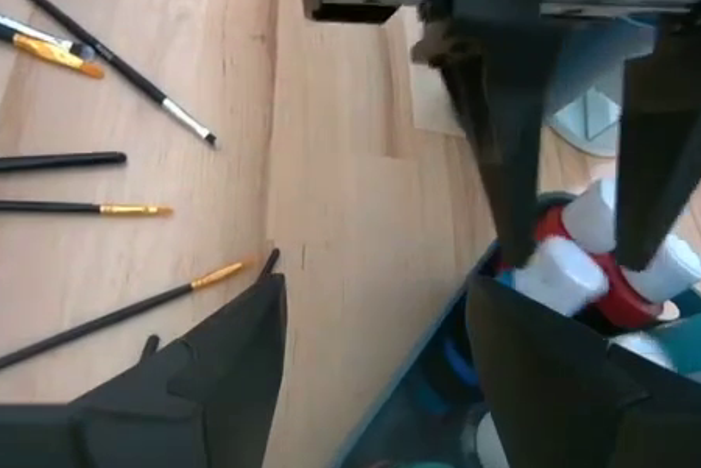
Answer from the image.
Input: Can you tell me whether the gripper should move up or down in the image to get away from the thin dark-handled brush at (83, 329)?
Output: up
Input: In this frame, does nudging the gripper right put more distance between it and the white cap at (588, 212)?
Output: no
Input: In the photo, does the white cap at (588, 212) lie right or left of the thin dark-handled brush at (83, 329)?
Output: right
Input: If the gripper travels 20 cm the way it's pointing, do its fingertips pass the point level with the thin dark-handled brush at (83, 329)?
Output: yes
